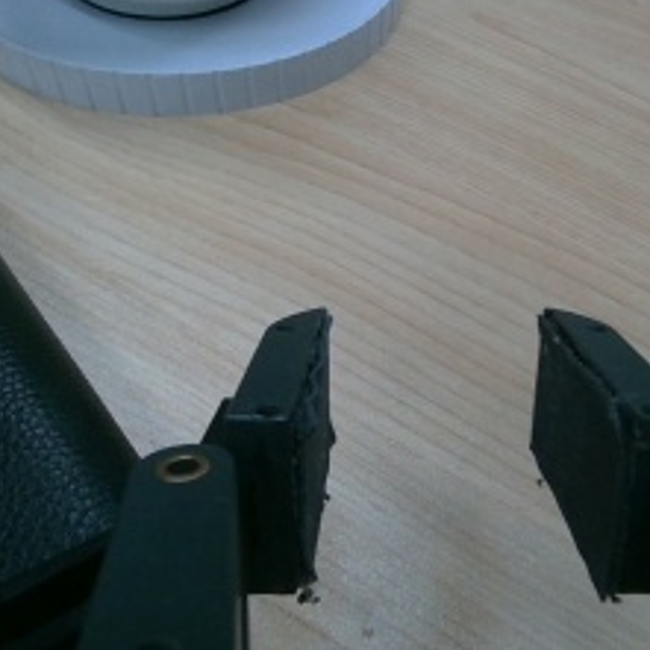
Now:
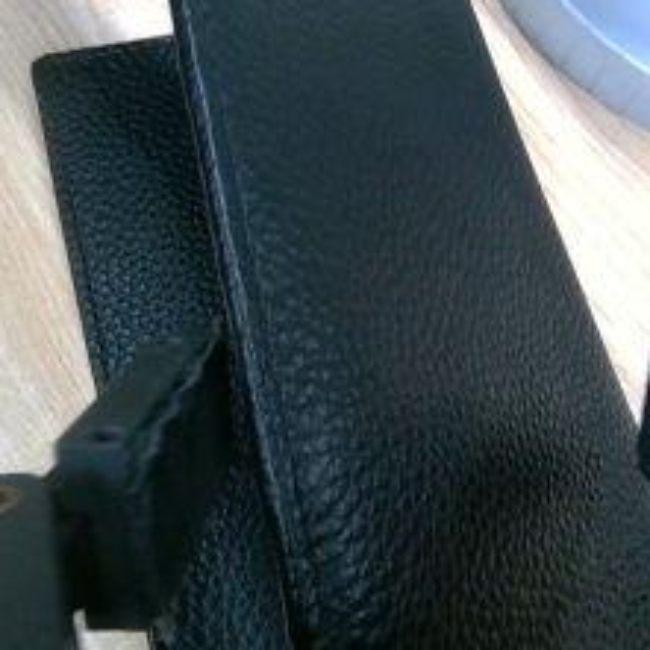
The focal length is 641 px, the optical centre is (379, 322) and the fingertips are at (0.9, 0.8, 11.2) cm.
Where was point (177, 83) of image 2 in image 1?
out of view
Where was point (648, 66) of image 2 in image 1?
[106, 66]
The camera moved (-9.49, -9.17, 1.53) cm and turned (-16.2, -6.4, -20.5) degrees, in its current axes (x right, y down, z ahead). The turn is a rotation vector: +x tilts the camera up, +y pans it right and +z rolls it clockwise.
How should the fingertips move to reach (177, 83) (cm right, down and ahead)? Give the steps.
In image 1: out of view, so can't triangulate
Depth by eye ≈ 13.3 cm
Right of the camera = (x - centre x) × depth / focal length = (177 - 379) × 13.3 / 641 = -4.2 cm
Down from the camera = (y - centre y) × depth / focal length = (83 - 322) × 13.3 / 641 = -5.0 cm
Offset = (right, down, depth) - fingertips = (-4.2, -5.0, 13.3) - (0.9, 0.8, 11.2) = (-5.1, -5.8, 2.1) cm
Between the fingers? no
